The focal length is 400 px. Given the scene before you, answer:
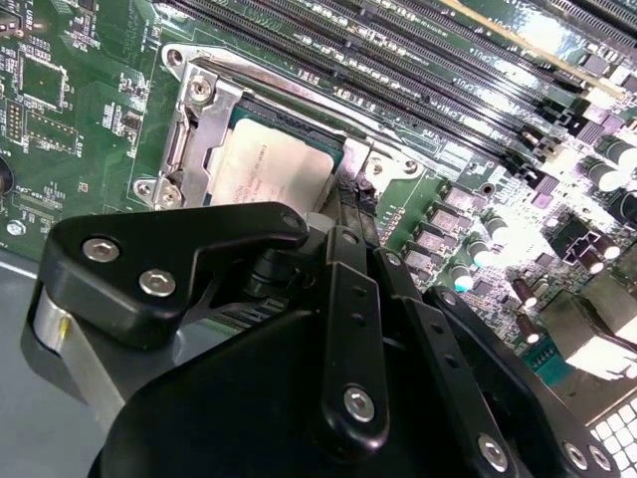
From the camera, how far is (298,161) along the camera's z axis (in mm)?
144

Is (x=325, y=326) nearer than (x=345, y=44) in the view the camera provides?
Yes

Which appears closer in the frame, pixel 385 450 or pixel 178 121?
pixel 385 450

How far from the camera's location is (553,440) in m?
0.078

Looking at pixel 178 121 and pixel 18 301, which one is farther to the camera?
pixel 18 301

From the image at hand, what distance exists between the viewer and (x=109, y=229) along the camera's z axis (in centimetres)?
7.7

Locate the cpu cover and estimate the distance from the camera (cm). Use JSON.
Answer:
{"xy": [200, 123], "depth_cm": 14.3}

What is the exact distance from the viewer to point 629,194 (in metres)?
0.144

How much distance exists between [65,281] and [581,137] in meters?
0.145

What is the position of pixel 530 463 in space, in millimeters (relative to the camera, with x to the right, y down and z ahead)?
(44, 46, 80)

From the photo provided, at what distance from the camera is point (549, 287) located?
0.175 meters

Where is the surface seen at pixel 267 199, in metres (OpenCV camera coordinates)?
(-0.019, -0.014, 0.154)

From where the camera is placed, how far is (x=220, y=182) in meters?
0.153

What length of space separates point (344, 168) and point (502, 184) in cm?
6.2

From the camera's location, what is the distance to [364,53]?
0.131 m

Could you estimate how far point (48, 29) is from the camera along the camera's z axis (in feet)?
0.449

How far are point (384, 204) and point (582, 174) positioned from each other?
0.247 ft

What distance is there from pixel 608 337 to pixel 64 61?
230 mm
